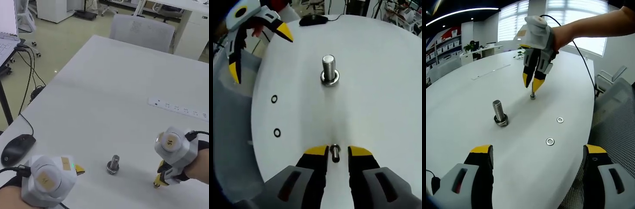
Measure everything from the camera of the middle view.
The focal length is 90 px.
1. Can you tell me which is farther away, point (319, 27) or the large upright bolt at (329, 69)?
point (319, 27)
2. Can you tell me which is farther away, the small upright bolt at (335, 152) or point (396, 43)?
point (396, 43)
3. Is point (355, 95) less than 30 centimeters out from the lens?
Yes.
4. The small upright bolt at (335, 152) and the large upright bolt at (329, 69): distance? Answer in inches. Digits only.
5.0
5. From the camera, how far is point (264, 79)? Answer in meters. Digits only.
0.221
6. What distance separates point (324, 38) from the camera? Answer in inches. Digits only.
8.8
